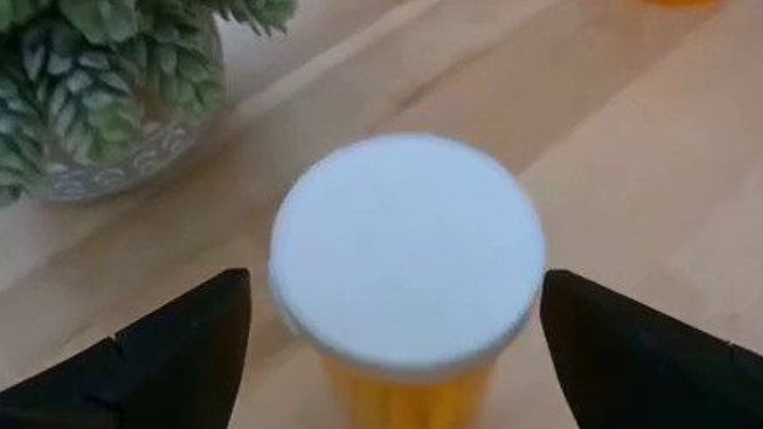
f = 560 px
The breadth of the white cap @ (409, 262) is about 43 millimetres.
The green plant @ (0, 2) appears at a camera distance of 99 millimetres.
